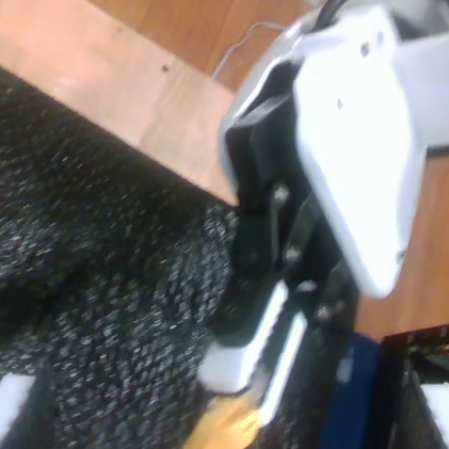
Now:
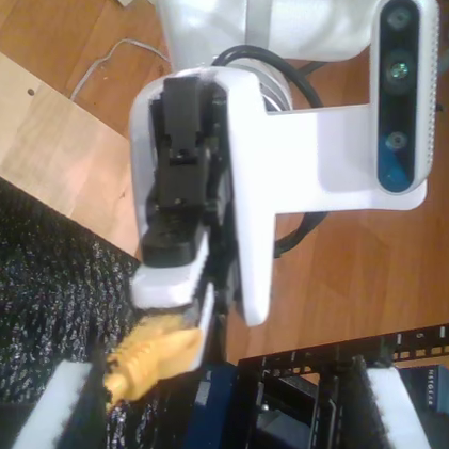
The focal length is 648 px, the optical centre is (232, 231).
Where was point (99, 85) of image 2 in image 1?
[235, 70]
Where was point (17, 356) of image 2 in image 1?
[158, 323]
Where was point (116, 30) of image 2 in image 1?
[251, 13]
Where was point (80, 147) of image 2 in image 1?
[214, 121]
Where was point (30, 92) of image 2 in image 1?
[164, 68]
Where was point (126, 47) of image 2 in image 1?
[259, 30]
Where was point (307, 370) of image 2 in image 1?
out of view
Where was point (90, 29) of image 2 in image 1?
[225, 15]
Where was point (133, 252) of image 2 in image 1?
hidden
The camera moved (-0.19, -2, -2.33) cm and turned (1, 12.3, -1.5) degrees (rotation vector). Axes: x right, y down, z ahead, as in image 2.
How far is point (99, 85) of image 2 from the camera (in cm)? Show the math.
In image 1: (235, 70)
Lens distortion: small
With the camera's turn undone = (235, 70) rotated by (-1, -12.3, 1.5) degrees = (98, 77)
Shift in y = 77 - 85 = -8 px, too small to triangulate
Depth: about 191.9 cm
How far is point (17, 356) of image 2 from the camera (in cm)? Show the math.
In image 1: (158, 323)
Lens distortion: small
With the camera's turn undone = (158, 323) rotated by (-1, -12.3, 1.5) degrees = (8, 336)
Shift in y = 336 - 356 = -20 px
Pixels from centre = 336 - 231 = 105 px
Depth = (focal length * move down - pixels from centre * move ahead) / shift = (648 * (-2) - 105 * (-2.33)) / (-20) = (-1296 - (-244.65)) / (-20) = -1051.35 / (-20) = 52.6 cm
